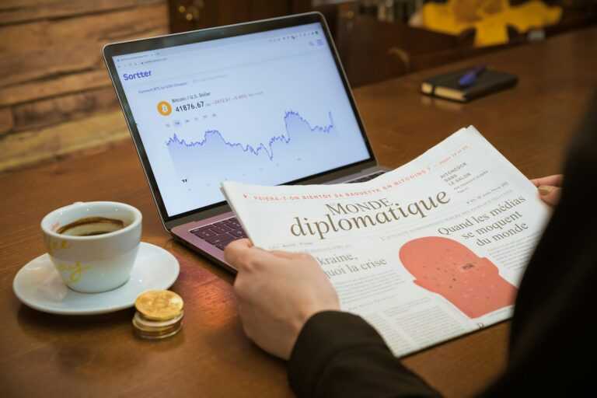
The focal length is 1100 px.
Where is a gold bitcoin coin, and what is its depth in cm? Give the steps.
Location: (158, 305)
Edges: (134, 304), (182, 305)
Span in pixels = √((182 − 134)² + (305 − 304)²) = 48 px
Physical span ≈ 4.5 cm
Distance = focal length × physical span ÷ span in pixels = 1100 × 4.5 ÷ 48 = 103.1 cm
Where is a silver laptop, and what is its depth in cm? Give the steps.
Location: (236, 117)
Edges: (131, 134), (353, 101)
Span in pixels = √((353 − 131)² + (134 − 101)²) = 224 px
Physical span ≈ 26.1 cm
Distance = focal length × physical span ÷ span in pixels = 1100 × 26.1 ÷ 224 = 128.2 cm
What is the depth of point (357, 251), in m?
1.076
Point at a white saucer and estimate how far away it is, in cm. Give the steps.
Location: (73, 302)
Edges: (17, 295), (177, 273)
Span in pixels = √((177 − 17)² + (295 − 273)²) = 162 px
Physical span ≈ 15.7 cm
Distance = focal length × physical span ÷ span in pixels = 1100 × 15.7 ÷ 162 = 106.6 cm
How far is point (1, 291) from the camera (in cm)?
109.1
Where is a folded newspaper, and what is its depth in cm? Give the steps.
Location: (411, 238)
Edges: (246, 231), (535, 245)
Span in pixels = √((535 − 246)² + (245 − 231)²) = 289 px
Physical span ≈ 28.8 cm
Distance = focal length × physical span ÷ span in pixels = 1100 × 28.8 ÷ 289 = 109.6 cm
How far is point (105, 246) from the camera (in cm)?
102.3
